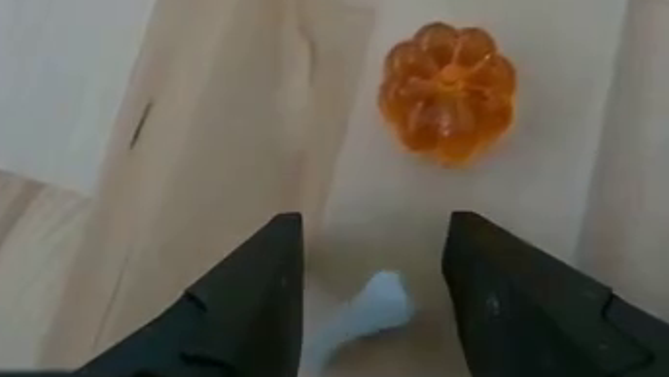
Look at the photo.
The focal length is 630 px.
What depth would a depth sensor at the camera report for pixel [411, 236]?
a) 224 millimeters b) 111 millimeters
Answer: b) 111 millimeters
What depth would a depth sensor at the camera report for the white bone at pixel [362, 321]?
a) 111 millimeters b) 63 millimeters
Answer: a) 111 millimeters
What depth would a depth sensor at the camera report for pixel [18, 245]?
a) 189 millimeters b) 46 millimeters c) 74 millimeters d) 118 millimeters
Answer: d) 118 millimeters
